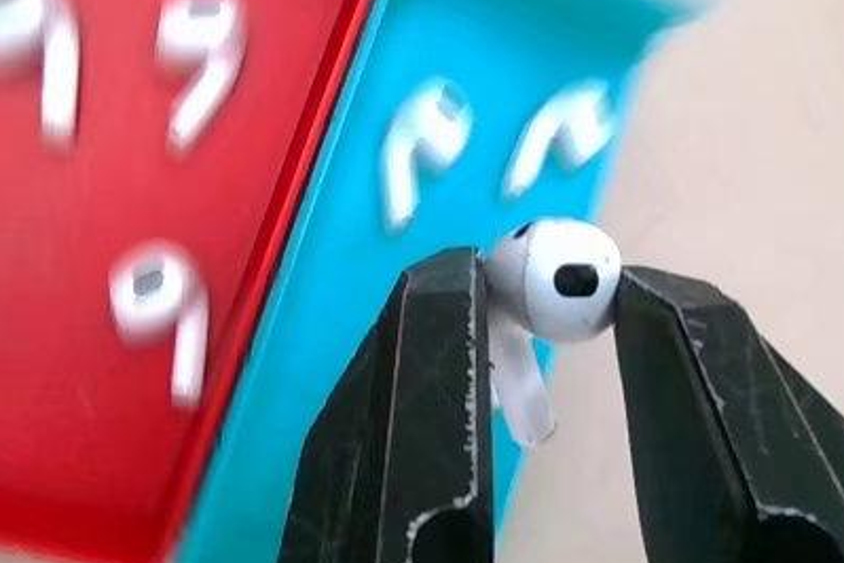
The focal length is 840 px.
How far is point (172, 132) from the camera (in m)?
0.18
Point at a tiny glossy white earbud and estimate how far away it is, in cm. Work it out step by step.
Location: (157, 295)
Endpoints: (138, 249), (196, 403)
Size in the image = √((196 - 138)² + (403 - 249)²) = 165 px
True size ≈ 3.4 cm
Depth = focal length × true size / size in the image = 840 × 3.4 / 165 = 17.3 cm
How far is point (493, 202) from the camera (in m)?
0.20
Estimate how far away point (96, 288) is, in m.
0.17
